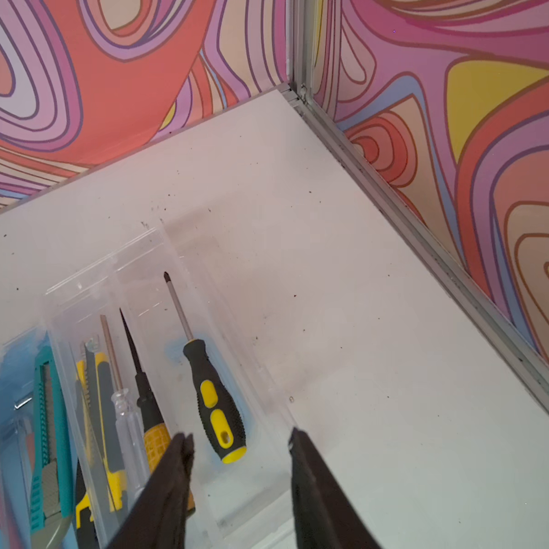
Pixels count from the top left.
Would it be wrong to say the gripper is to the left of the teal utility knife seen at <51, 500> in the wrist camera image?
yes
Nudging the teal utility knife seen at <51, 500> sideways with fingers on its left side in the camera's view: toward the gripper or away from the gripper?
toward the gripper
